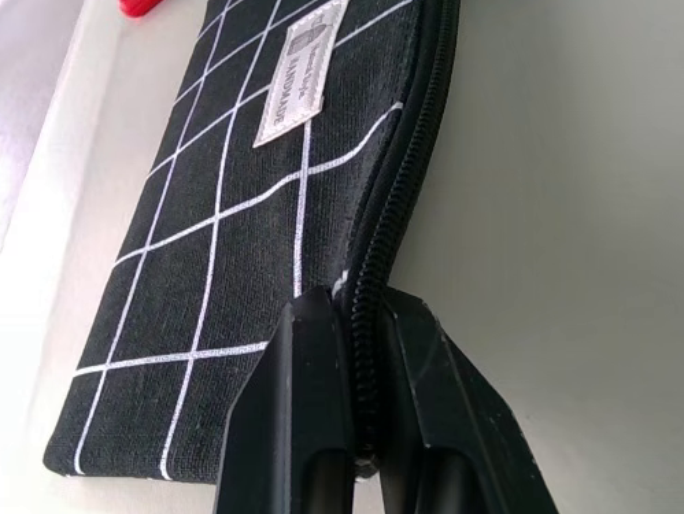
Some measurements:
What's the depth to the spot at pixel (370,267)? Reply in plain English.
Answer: From the viewpoint of this photo, the spot at pixel (370,267) is 8.6 cm away.
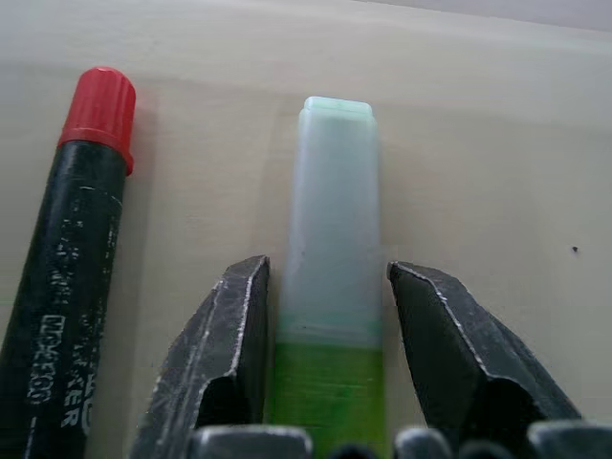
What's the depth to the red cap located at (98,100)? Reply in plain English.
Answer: From the viewpoint of this photo, the red cap located at (98,100) is 10.6 cm away.
